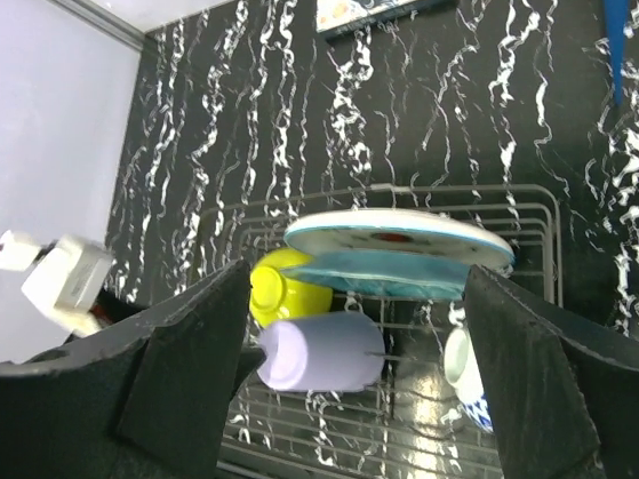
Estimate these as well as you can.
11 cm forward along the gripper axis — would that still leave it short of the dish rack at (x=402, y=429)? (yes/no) no
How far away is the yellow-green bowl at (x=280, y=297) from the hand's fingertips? 36.6 cm from the fingertips.
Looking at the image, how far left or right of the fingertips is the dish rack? It comes to 5.1 cm right.
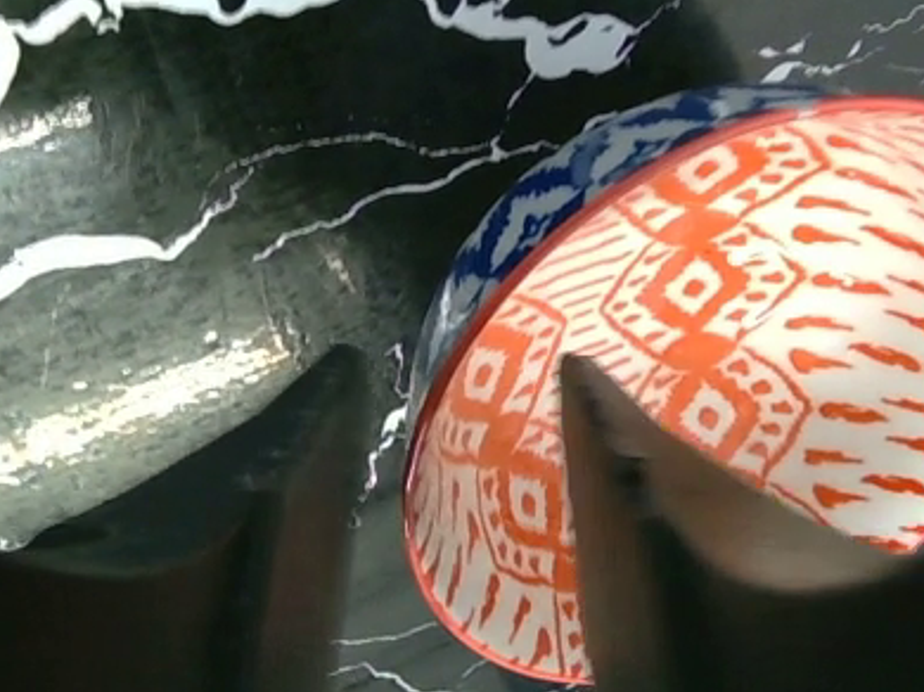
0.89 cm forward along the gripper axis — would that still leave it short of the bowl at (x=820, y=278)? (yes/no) yes
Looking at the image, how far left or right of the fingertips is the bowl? It comes to 6.4 cm right.
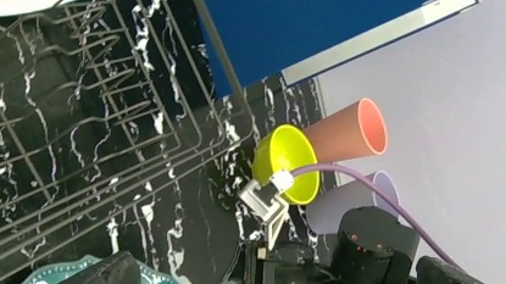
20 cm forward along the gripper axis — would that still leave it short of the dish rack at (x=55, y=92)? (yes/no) yes
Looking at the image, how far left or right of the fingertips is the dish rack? It comes to 22.1 cm left.
